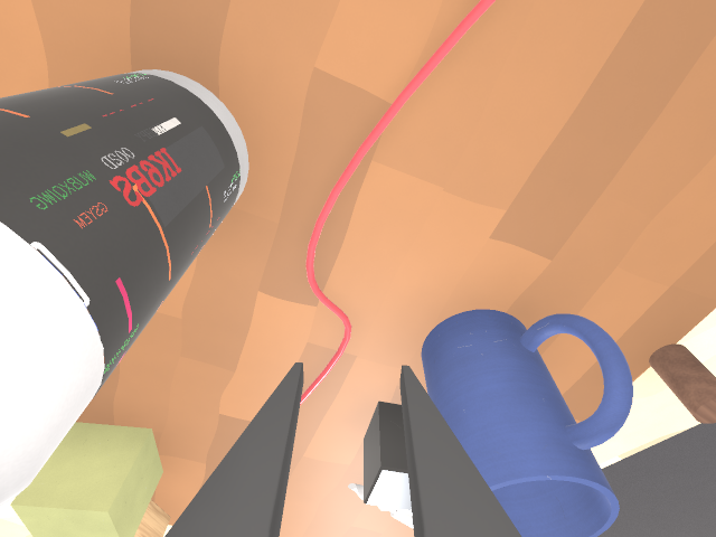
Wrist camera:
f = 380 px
Measured in 3D, the distance from the spot at column 143, row 418 to the bottle near column 97, row 237 is 259 millimetres.
Measured in 3D, the distance from the spot at column 562, row 188 to the spot at column 359, row 148 is 100 millimetres.
Measured in 3D, the distance from the cylinder near column 687, row 380 to the mug near column 528, row 417 is 128 millimetres.
Measured in 3D, the distance from the spot at column 176, row 487 to the block near column 386, row 459 is 219 millimetres.
Measured in 3D, the distance from the spot at column 18, row 501 to the spot at column 495, row 383 is 300 millimetres.
